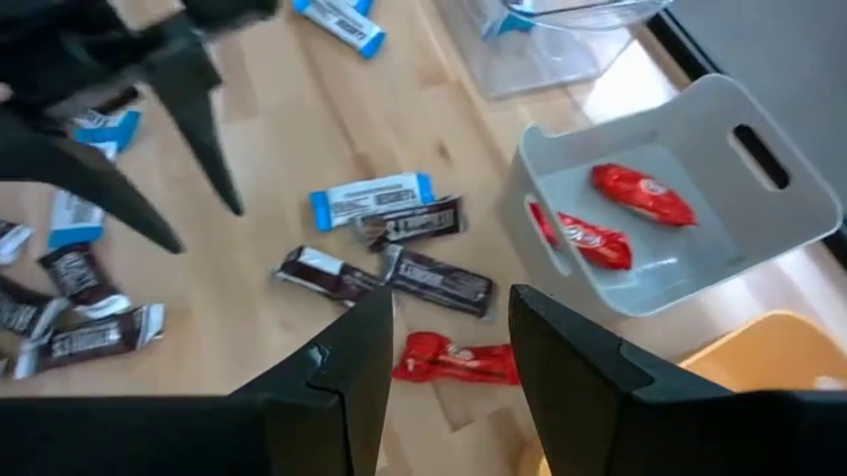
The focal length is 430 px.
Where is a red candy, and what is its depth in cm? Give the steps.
Pixel: (627, 187)
Edge pixels: (592, 170), (695, 217)
Size in pixels = sqrt((695 - 592)**2 + (217 - 170)**2) = 113 px
Actual size ~ 8.6 cm
Depth = focal length * actual size / size in pixels = 430 * 8.6 / 113 = 32.7 cm
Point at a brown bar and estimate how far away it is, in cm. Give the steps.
Pixel: (437, 282)
Edge pixels: (384, 262), (491, 301)
Size in pixels = sqrt((491 - 384)**2 + (301 - 262)**2) = 114 px
Actual size ~ 8.1 cm
Depth = focal length * actual size / size in pixels = 430 * 8.1 / 114 = 30.6 cm
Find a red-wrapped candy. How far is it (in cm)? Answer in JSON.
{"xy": [601, 243], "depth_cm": 32.2}
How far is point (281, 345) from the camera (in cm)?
28.6
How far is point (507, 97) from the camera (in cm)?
39.4
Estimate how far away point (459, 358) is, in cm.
27.0
